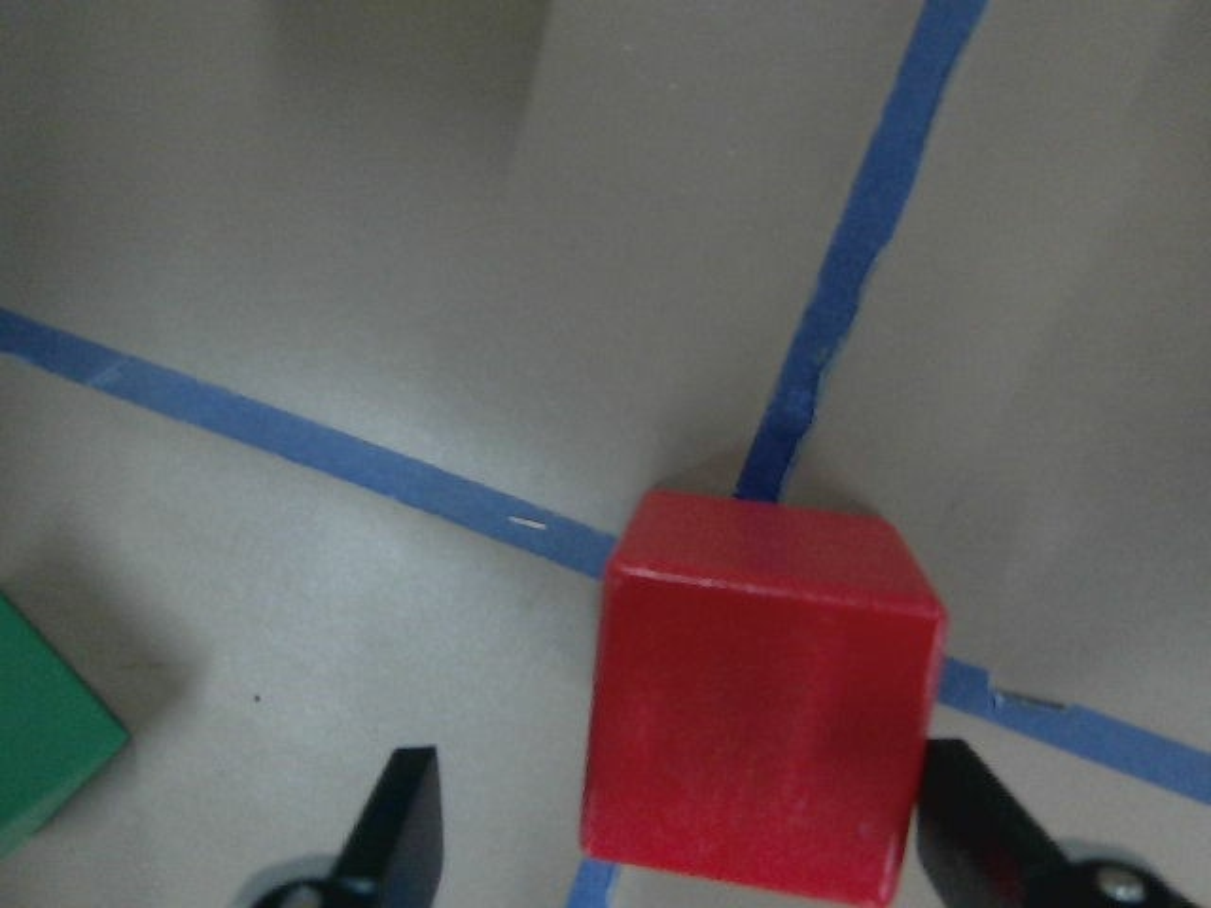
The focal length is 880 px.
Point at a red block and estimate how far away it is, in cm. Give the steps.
Pixel: (771, 642)
Endpoints: (597, 677), (927, 718)
Span in pixels = √((927 − 597)² + (718 − 677)²) = 333 px
Real span ≈ 4.7 cm
Distance = focal length × real span / span in pixels = 880 × 4.7 / 333 = 12.4 cm
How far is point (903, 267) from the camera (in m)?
0.16
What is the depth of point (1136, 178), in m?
0.15
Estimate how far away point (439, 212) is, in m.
0.17
